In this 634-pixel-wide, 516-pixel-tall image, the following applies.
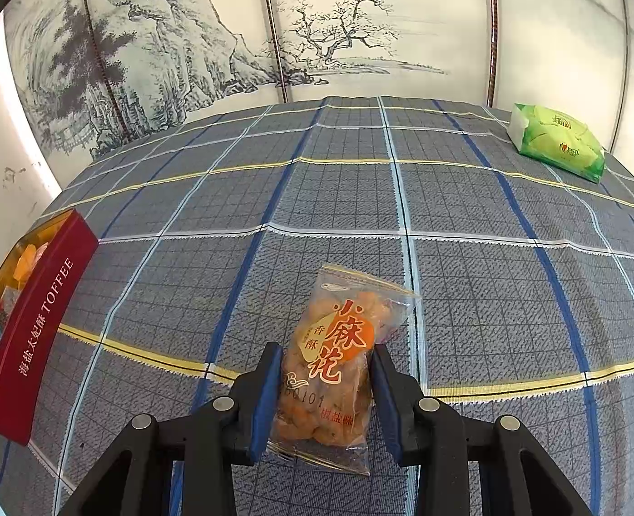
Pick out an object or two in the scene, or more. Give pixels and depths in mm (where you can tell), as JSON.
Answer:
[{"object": "green tissue pack", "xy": [559, 141]}, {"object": "painted folding screen", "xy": [323, 38], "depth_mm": 485}]

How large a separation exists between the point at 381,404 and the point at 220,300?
0.116 metres

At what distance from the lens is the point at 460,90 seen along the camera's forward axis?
1.647 ft

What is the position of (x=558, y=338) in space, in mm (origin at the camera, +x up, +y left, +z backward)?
(-43, -139, -110)

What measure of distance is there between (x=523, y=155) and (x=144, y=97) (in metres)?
0.861

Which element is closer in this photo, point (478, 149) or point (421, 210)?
point (421, 210)

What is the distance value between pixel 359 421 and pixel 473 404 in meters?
0.057

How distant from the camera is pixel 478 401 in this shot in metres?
0.100

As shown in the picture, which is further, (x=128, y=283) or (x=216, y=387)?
(x=128, y=283)

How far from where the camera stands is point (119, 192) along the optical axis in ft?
1.084

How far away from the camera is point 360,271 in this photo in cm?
15.8

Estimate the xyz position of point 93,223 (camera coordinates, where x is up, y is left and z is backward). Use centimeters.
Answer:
(5.1, 29.5, -28.0)

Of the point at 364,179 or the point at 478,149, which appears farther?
the point at 478,149

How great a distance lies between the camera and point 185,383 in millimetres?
126

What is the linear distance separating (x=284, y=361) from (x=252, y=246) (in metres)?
0.103

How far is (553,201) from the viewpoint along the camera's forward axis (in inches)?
7.75

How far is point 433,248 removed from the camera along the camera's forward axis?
0.562ft

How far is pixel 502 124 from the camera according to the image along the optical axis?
352 millimetres
